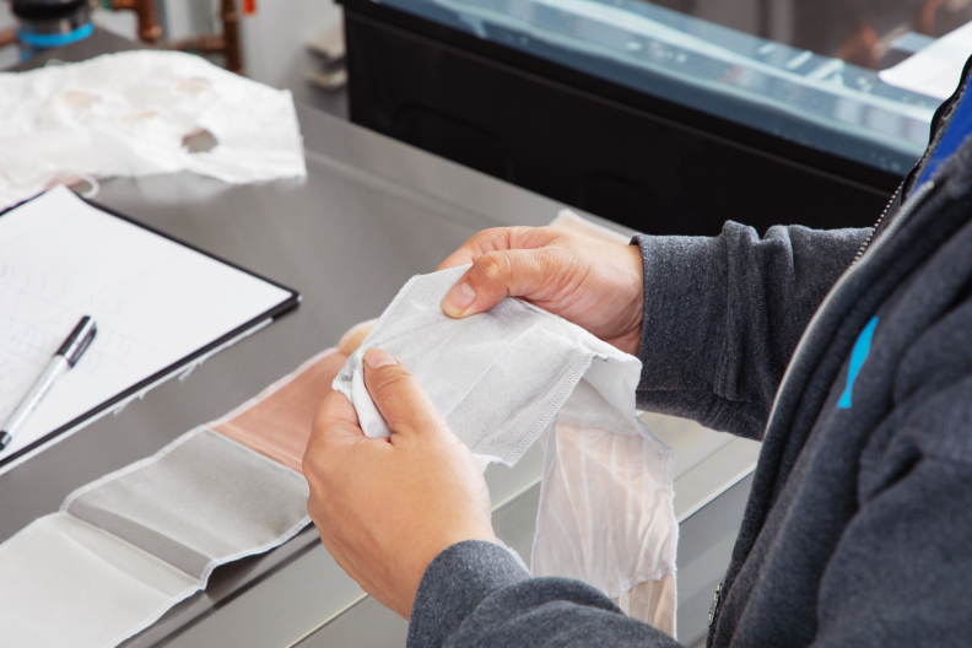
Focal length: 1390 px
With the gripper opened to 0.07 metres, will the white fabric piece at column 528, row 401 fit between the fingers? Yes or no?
no
